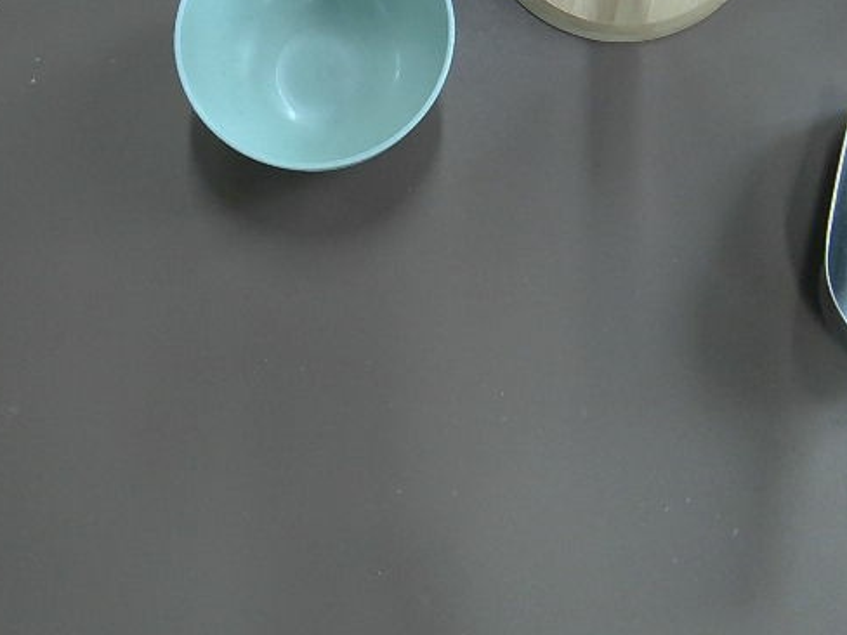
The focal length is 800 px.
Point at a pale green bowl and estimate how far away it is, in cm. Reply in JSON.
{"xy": [316, 30], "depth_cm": 43.2}
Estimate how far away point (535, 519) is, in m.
0.394
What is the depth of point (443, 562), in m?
0.394
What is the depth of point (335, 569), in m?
0.397
